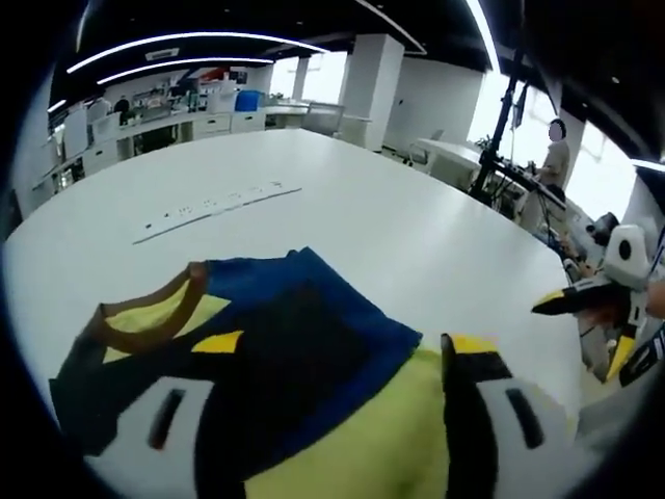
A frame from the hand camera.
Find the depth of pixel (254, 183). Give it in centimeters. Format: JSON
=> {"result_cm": 37.3}
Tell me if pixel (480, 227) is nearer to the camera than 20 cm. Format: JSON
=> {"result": false}
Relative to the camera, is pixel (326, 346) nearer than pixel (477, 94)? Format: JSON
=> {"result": true}
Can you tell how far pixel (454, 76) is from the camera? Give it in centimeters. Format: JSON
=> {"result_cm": 328.9}
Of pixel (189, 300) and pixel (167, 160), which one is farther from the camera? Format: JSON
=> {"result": "pixel (167, 160)"}
